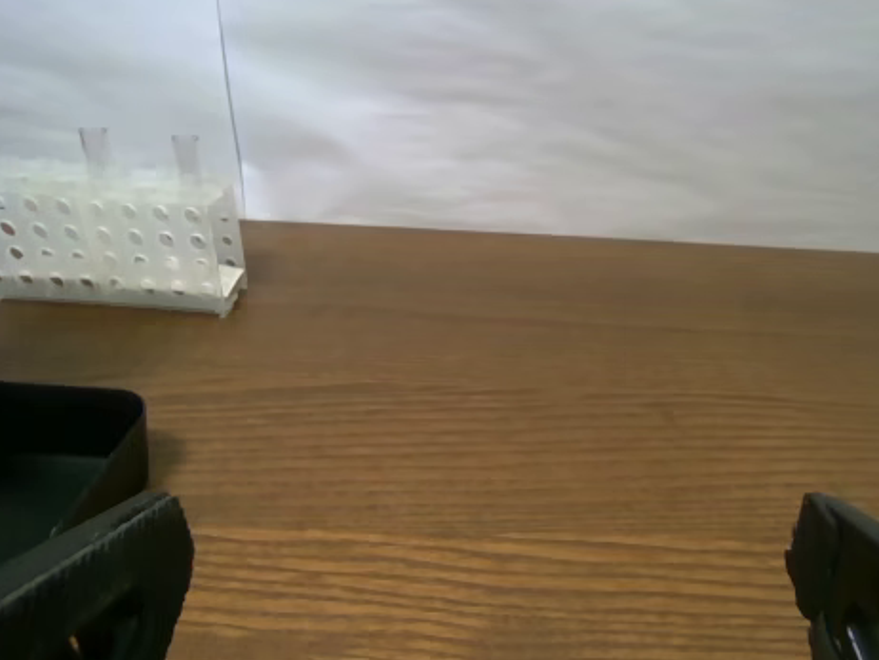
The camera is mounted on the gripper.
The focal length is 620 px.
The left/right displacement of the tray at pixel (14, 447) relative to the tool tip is 26.6 centimetres to the left.
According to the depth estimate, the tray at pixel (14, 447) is 32.9 centimetres from the camera.
